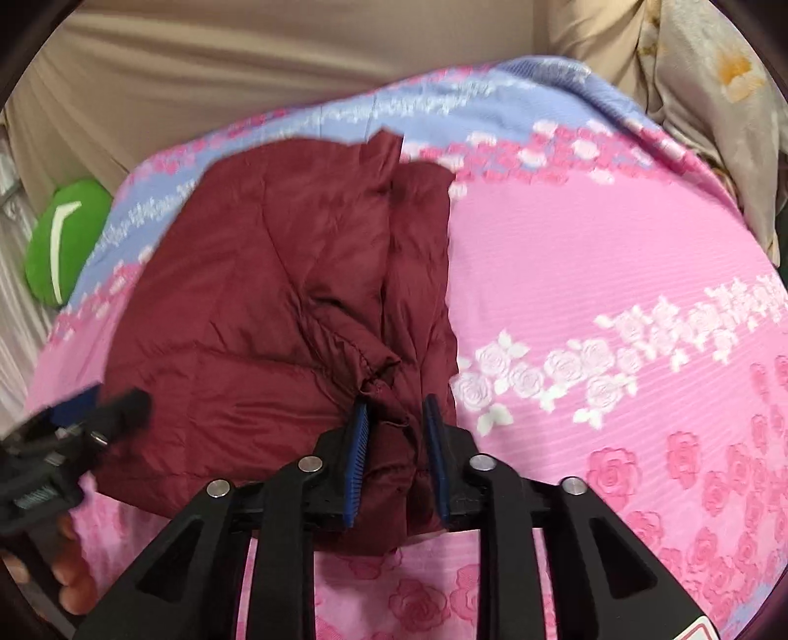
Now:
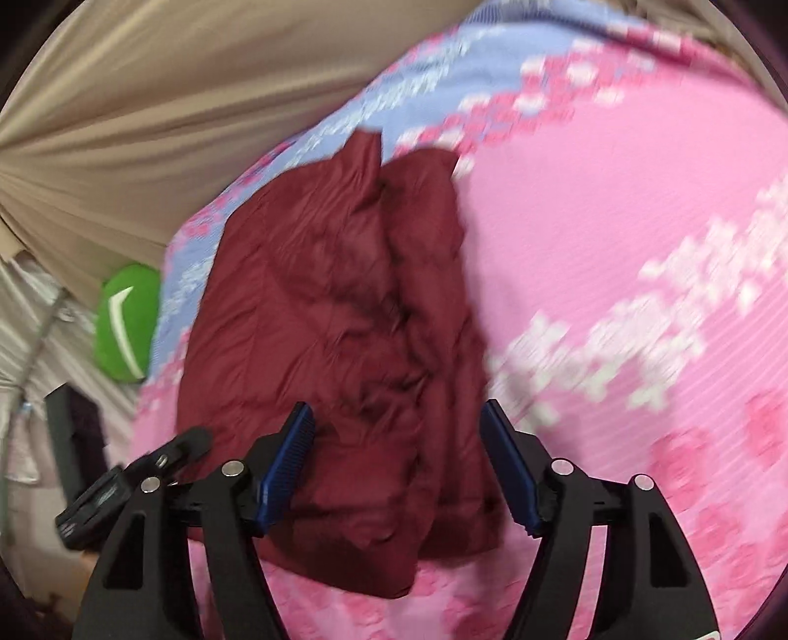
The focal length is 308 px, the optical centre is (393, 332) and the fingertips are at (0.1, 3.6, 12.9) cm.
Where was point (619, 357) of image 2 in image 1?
[568, 381]
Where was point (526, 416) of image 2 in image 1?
[486, 414]
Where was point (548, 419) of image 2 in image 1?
[503, 420]
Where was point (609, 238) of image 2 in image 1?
[575, 288]
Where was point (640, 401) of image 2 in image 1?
[582, 419]
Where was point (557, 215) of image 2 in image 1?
[533, 257]
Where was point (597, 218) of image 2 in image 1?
[567, 270]
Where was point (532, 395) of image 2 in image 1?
[492, 397]
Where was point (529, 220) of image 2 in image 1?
[509, 253]
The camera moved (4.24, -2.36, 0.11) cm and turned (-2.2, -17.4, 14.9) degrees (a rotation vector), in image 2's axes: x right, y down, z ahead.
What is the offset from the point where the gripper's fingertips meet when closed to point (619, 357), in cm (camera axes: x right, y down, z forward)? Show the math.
Same point in image 1: (568, 381)
Lens distortion: too large to triangulate
Depth by eye ≈ 12.8 cm
Right of the camera ≈ 11.7 cm
Down from the camera ≈ 1.3 cm
From the fingertips = (right, down, depth) - fingertips = (11.7, 1.3, 12.8) - (0.1, 3.6, 12.9) = (11.6, -2.3, -0.1) cm
Would closing now pinch that exact spot? no
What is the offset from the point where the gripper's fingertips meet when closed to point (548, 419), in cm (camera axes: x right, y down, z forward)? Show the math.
Same point in image 1: (503, 420)
Lens distortion: large, but it has little effect on this depth
With the camera's turn undone = (503, 420) rotated by (2.2, 17.4, -14.9) degrees = (646, 373)
Shift in x = 646 - 548 = 98 px
Pixels from centre = 646 - 393 = 253 px
Depth = (focal length * move right - pixels from centre * move ahead) / shift = (308 * 4.24 - 253 * 0.11) / 98 = (1305.92 - 27.83) / 98 = 1278.09 / 98 = 13.0 cm
Right of the camera ≈ 7.4 cm
Down from the camera ≈ 4.2 cm
From the fingertips = (right, down, depth) - fingertips = (7.4, 4.2, 13.0) - (0.1, 3.6, 12.9) = (7.3, 0.6, 0.1) cm
Would closing now pinch that exact spot? no
